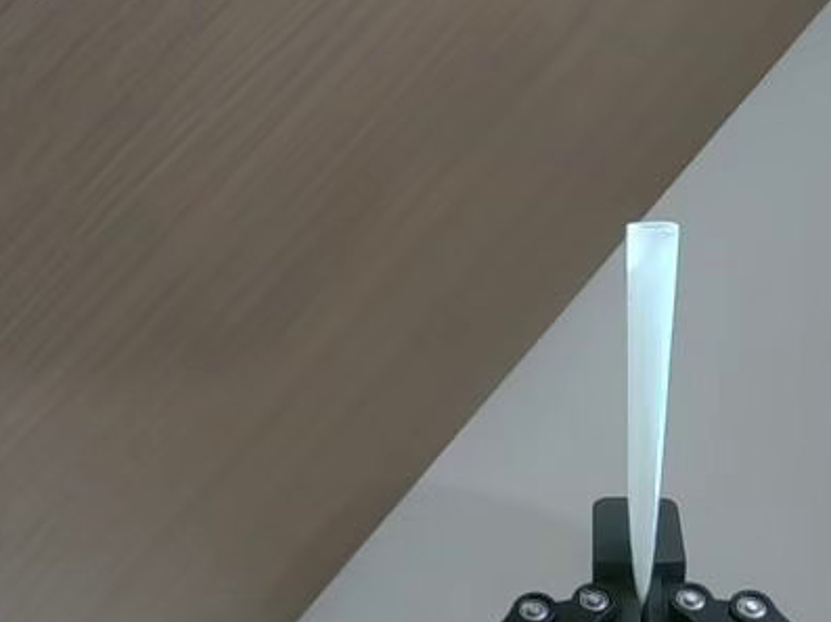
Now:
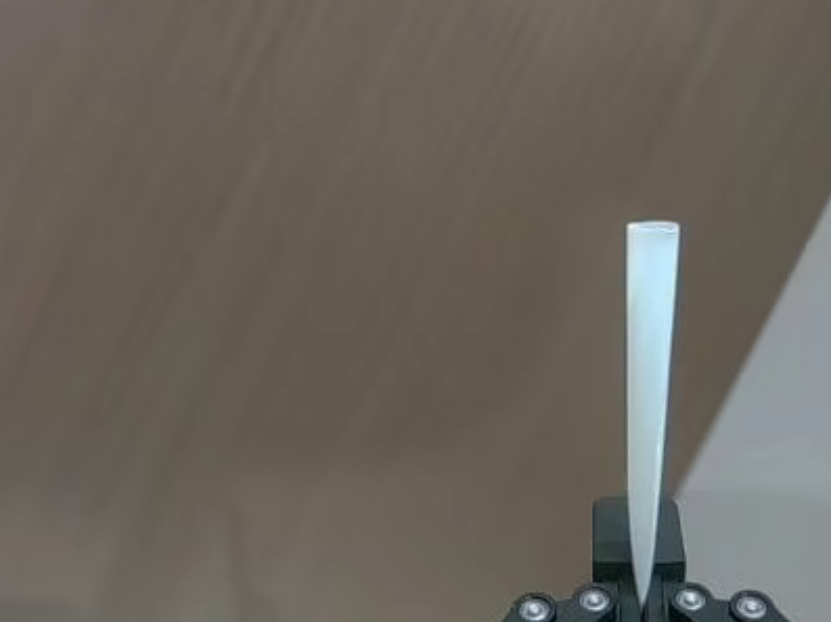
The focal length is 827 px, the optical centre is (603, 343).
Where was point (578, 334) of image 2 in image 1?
[365, 295]
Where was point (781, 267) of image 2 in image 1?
[573, 281]
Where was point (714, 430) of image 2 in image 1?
[466, 426]
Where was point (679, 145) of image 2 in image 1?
[518, 132]
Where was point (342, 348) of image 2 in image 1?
[96, 240]
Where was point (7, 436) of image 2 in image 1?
out of view
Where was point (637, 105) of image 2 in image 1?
[492, 77]
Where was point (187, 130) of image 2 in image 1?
out of view
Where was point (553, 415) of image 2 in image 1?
[314, 375]
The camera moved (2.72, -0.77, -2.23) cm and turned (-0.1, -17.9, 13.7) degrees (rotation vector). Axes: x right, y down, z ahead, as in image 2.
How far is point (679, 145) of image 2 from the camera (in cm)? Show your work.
Match in image 1: (518, 132)
Lens distortion: small
With the camera's turn undone = (518, 132) rotated by (0.1, 17.9, -13.7) degrees = (728, 124)
Shift in x = 728 - 679 = 49 px
Pixels from centre = 728 - 603 = 125 px
Depth = (focal length * move right - pixels from centre * move ahead) / shift = (827 * 2.72 - 125 * (-2.23)) / 49 = (2249.44 - (-278.75)) / 49 = 2528.19 / 49 = 51.6 cm
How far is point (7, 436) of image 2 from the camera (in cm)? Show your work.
Match in image 1: out of view, so can't triangulate
Depth ~ 28.3 cm
